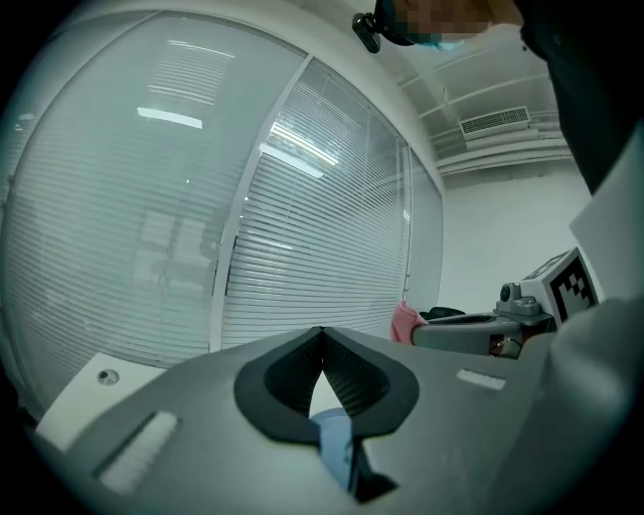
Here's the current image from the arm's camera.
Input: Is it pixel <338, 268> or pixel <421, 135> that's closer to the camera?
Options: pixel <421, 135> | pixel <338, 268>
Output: pixel <338, 268>
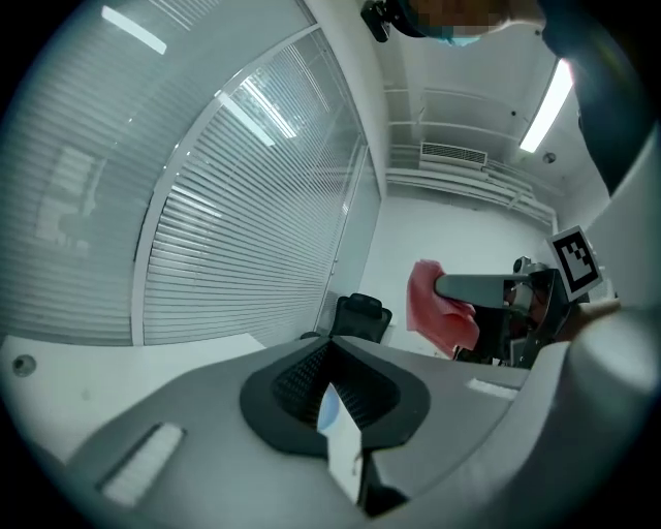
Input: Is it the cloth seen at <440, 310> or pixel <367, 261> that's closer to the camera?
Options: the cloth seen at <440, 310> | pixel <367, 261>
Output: the cloth seen at <440, 310>
